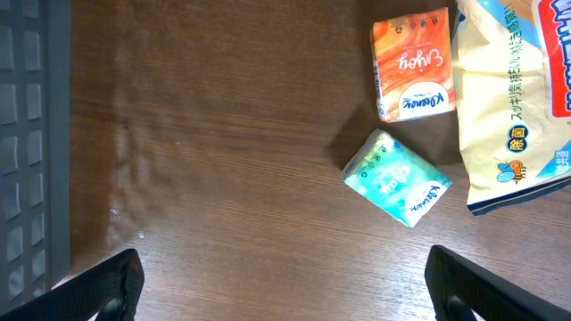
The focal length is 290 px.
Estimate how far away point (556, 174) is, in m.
0.20
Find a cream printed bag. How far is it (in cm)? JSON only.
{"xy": [517, 99], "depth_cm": 21.2}
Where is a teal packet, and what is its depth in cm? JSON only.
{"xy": [397, 179], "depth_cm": 23.5}
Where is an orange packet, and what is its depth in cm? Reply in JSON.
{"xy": [412, 64], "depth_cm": 21.3}
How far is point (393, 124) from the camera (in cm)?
25.3
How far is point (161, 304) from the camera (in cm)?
31.9
